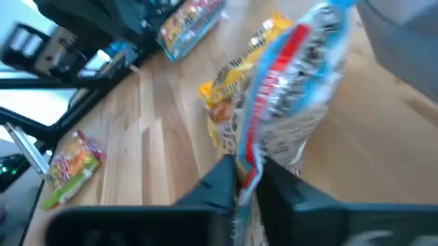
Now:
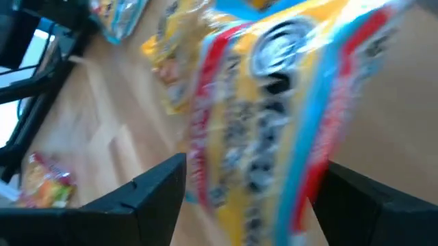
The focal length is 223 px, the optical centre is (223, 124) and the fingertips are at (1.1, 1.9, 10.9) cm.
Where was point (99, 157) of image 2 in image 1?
[131, 141]
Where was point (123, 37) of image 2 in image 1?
[178, 57]
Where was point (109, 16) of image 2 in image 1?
[173, 41]
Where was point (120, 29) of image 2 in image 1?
[177, 51]
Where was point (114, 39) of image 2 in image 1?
[171, 57]
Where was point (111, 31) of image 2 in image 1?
[171, 50]
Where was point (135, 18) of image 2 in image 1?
[190, 46]
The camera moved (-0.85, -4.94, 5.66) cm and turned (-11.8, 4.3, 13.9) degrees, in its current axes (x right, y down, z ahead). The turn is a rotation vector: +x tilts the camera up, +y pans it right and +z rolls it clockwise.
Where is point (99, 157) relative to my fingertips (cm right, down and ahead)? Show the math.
In image 1: (131, 141)
Lens distortion: small
Without the rotation = (131, 141) rotated by (11.8, -4.3, -13.9) degrees = (113, 120)
Parallax in y = 120 - 157 = -37 px
Pixels from centre = 120 - 124 = -4 px
Depth = (focal length * move down - pixels from centre * move ahead) / parallax = (223 * (-4.94) - (-4) * 5.66) / (-37) = (-1101.62 - (-22.64)) / (-37) = -1078.98 / (-37) = 29.2 cm
Right of the camera ≈ -16.4 cm
Down from the camera ≈ 4.4 cm
From the fingertips = (right, down, depth) - fingertips = (-16.4, 4.4, 29.2) - (1.1, 1.9, 10.9) = (-17.5, 2.5, 18.3) cm
If I closed now, would that point be between the fingertips? no
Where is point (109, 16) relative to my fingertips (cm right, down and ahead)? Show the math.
In image 1: (173, 41)
Lens distortion: small, but the shift is too small to rely on once the turn is undone
Estimated depth ≈ 27.1 cm
Right of the camera ≈ -14.0 cm
Down from the camera ≈ -13.2 cm
From the fingertips = (right, down, depth) - fingertips = (-14.0, -13.2, 27.1) - (1.1, 1.9, 10.9) = (-15.1, -15.1, 16.2) cm
If I closed now, would that point be between the fingertips? no
